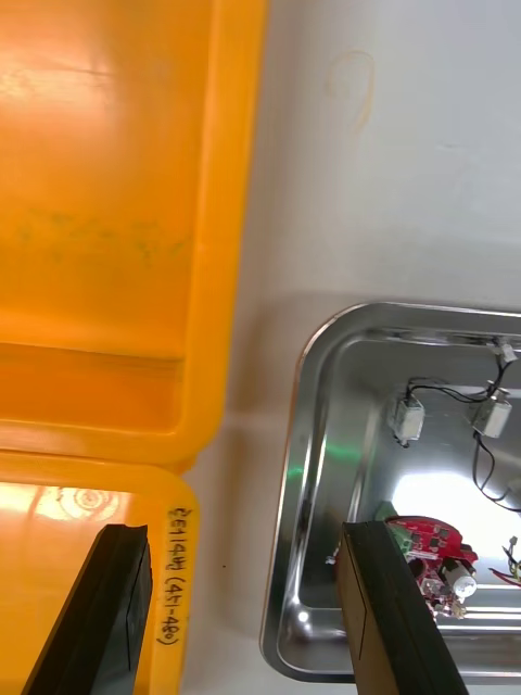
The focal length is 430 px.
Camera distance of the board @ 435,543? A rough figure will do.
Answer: The camera is 11 inches from the board @ 435,543.
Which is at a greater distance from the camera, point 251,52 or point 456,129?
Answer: Point 456,129 is more distant.
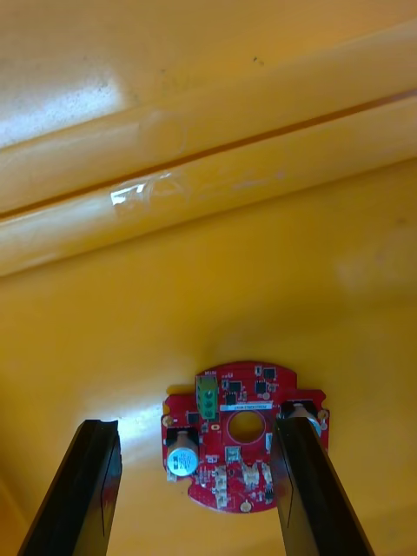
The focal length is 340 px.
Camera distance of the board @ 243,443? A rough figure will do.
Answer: The camera is 7 inches from the board @ 243,443.
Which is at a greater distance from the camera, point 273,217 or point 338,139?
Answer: Point 273,217 is more distant.
